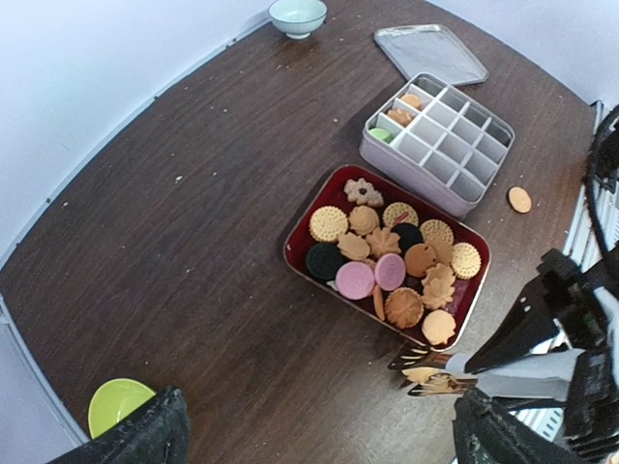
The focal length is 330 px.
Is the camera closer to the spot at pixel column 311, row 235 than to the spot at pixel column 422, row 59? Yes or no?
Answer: yes
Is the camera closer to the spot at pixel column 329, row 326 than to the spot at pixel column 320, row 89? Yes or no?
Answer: yes
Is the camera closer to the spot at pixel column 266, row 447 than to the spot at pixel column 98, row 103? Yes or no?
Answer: yes
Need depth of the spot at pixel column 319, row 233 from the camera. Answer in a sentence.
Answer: From the lens, the spot at pixel column 319, row 233 is about 39.8 cm away.
